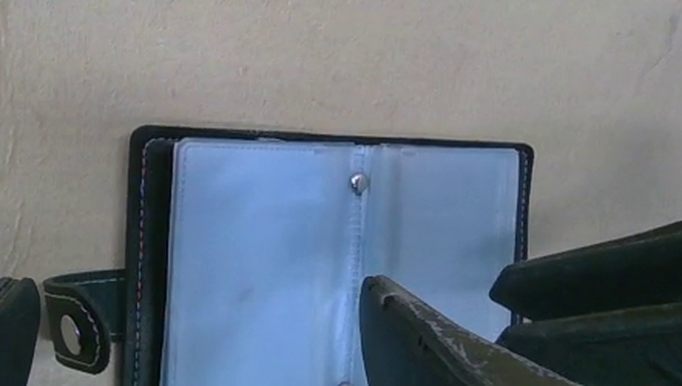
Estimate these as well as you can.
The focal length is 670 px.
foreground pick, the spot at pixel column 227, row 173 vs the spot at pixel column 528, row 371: spot at pixel column 528, row 371
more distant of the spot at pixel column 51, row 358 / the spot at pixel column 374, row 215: spot at pixel column 374, row 215
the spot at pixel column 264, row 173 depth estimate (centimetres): 20
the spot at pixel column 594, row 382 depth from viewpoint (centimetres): 17
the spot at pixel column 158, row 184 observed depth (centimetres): 18
